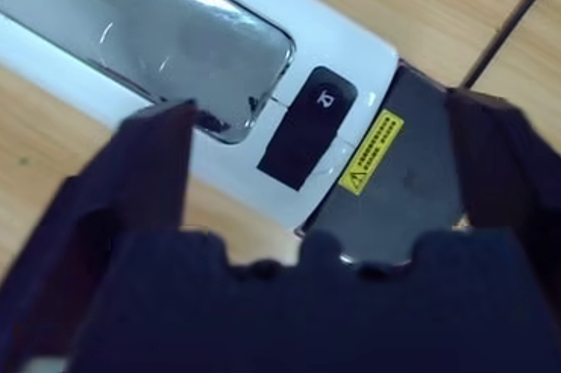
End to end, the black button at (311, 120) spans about 2 inches.
